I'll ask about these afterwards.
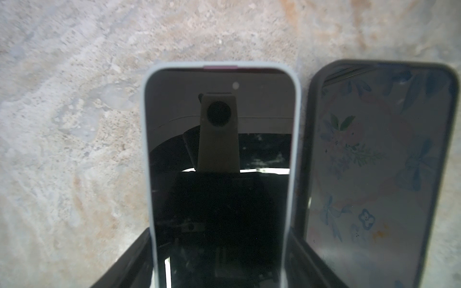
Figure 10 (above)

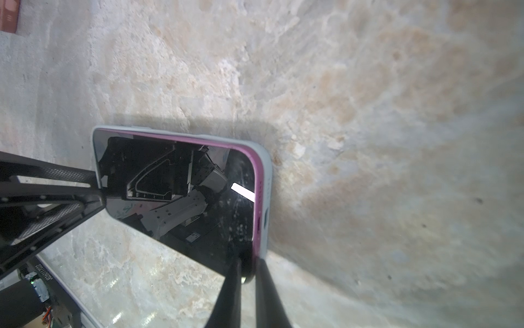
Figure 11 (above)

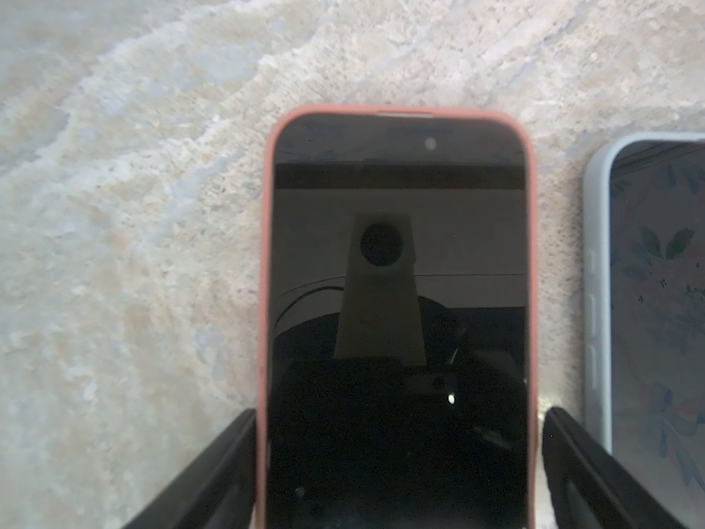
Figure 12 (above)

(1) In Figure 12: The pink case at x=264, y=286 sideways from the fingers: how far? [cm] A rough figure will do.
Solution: 4 centimetres to the left.
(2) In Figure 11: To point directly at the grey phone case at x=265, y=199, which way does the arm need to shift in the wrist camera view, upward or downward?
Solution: Up.
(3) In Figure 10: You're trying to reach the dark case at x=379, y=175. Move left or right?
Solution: Right.
